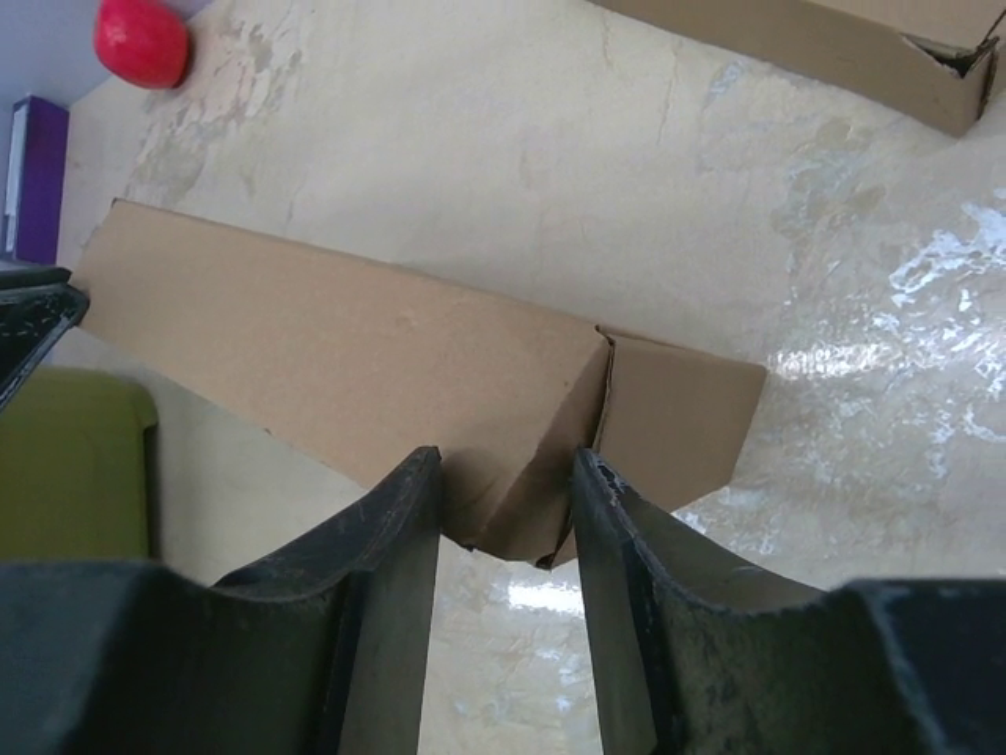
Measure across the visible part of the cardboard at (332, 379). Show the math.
Physical span ≈ 29.2 cm
Endpoints: (90, 312), (719, 486)
Span in the image = √((719 − 90)² + (486 − 312)²) = 653 px
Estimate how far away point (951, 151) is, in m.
0.263
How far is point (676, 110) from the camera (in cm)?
32.9
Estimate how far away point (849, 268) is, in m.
0.283
